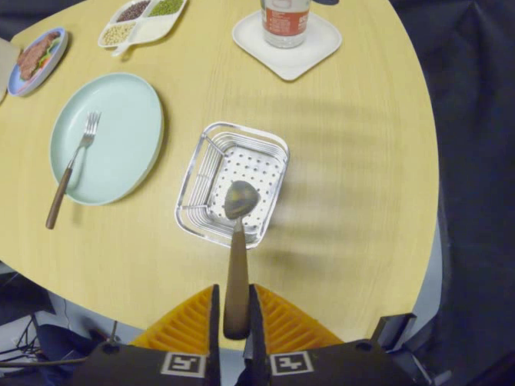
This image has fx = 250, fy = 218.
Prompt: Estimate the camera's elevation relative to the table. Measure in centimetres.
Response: The camera is at 27.9 centimetres.

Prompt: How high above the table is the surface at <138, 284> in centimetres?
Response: It's 0.0 centimetres up.

